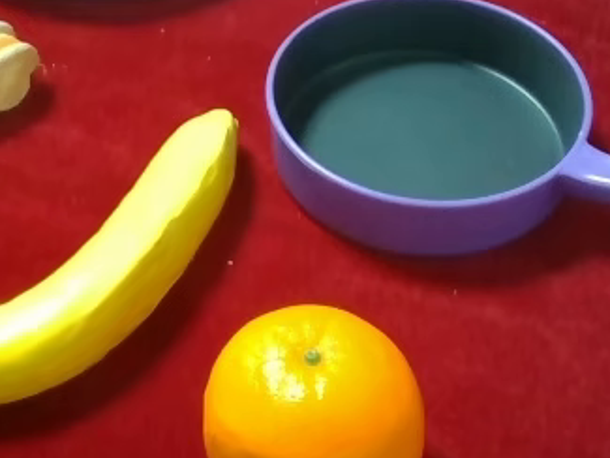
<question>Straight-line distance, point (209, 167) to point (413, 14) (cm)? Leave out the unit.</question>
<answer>15.0</answer>
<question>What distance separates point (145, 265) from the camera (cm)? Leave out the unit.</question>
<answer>45.3</answer>
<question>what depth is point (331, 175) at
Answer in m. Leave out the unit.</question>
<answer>0.480</answer>
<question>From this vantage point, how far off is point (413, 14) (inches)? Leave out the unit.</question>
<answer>22.5</answer>
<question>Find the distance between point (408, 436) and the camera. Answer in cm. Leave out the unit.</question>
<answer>38.4</answer>
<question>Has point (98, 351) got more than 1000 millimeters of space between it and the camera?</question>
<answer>no</answer>
